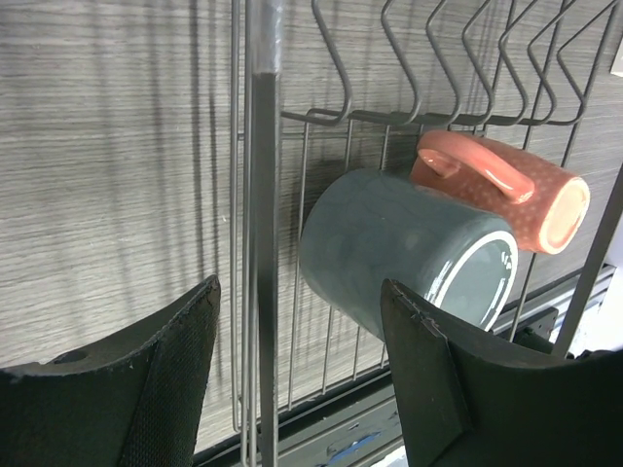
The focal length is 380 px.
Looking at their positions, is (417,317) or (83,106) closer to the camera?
(417,317)

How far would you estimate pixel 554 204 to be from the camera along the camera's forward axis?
7.71 inches

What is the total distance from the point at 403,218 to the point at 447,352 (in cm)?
10.6

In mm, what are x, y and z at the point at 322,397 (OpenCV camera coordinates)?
(9, 146, 343)

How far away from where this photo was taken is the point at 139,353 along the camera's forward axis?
0.074 m

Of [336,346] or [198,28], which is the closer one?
[198,28]

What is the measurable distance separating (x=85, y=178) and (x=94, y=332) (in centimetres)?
8.3

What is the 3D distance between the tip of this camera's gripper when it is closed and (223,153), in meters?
0.094

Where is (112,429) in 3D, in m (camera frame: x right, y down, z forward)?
(-0.034, 0.033, 0.063)

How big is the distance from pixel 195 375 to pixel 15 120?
0.129 meters

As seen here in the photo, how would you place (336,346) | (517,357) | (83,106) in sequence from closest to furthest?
(517,357)
(83,106)
(336,346)

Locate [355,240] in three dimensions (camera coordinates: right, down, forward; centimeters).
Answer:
(2.1, 0.3, 19.0)

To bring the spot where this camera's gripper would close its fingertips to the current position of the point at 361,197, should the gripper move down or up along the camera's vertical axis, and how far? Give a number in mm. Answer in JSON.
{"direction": "up", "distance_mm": 38}

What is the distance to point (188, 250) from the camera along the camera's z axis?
0.213 m

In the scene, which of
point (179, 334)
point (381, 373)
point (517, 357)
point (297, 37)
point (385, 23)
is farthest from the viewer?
point (381, 373)

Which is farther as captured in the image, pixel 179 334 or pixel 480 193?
pixel 480 193

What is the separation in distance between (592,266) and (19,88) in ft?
1.107

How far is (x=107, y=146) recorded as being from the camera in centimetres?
17.3

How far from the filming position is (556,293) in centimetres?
55.2

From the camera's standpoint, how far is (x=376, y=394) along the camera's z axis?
375 millimetres

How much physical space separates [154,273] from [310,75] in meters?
0.140

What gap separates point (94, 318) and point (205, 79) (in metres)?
0.135

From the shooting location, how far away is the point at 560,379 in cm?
4.7

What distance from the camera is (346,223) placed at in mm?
198

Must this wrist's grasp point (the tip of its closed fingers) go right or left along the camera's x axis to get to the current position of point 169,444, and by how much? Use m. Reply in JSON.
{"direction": "left", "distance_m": 0.031}

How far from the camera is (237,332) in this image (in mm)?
252

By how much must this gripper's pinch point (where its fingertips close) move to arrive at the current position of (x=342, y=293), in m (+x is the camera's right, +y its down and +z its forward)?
(0.019, 0.012, 0.049)
